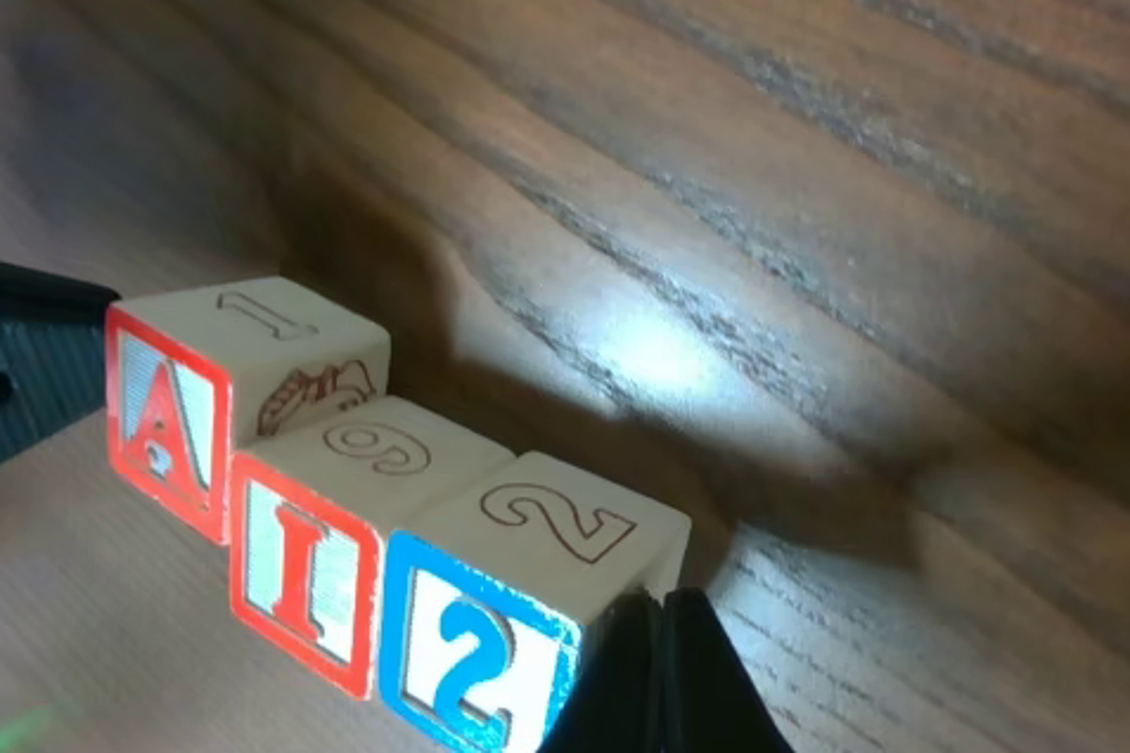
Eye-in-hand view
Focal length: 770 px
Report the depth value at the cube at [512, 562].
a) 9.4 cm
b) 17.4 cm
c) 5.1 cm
a) 9.4 cm
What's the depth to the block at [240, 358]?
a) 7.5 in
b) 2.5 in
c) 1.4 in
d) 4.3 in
d) 4.3 in
